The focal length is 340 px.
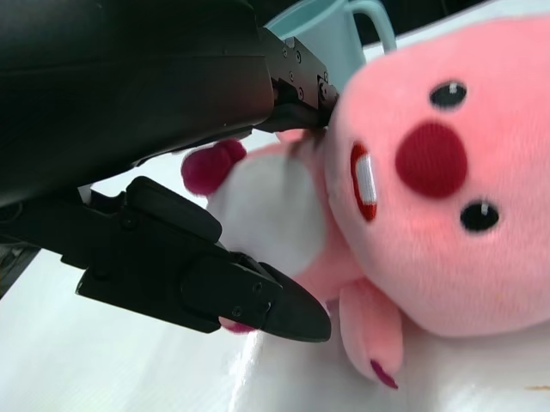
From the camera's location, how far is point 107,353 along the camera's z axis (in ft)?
0.815

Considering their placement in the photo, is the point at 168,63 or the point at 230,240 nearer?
the point at 168,63

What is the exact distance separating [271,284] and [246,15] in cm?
7.3

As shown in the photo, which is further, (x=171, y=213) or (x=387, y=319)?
(x=387, y=319)

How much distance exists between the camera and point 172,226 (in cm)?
9.0

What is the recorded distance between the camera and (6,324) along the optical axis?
351 millimetres

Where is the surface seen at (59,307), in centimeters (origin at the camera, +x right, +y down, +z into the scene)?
(-21.2, 9.8, 32.6)

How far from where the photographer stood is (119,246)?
8.0 centimetres

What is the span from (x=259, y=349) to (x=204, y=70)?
162 mm

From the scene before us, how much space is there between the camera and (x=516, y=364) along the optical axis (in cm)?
13.2

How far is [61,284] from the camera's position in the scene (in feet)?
1.178

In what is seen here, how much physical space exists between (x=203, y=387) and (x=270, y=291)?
12.3 cm

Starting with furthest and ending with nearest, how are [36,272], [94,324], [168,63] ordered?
[36,272] > [94,324] > [168,63]

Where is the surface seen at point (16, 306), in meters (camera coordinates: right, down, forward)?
(-0.288, 0.111, 0.370)

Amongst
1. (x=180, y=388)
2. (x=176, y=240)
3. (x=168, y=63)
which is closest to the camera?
(x=168, y=63)

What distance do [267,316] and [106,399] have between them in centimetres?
18.2

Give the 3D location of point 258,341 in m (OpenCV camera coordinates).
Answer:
(-0.012, 0.078, 0.195)

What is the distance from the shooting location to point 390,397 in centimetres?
14.4

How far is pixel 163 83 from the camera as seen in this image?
65 mm

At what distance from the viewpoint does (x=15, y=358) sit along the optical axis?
301mm

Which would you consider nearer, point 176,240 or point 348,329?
point 176,240

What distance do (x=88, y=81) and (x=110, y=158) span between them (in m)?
0.014
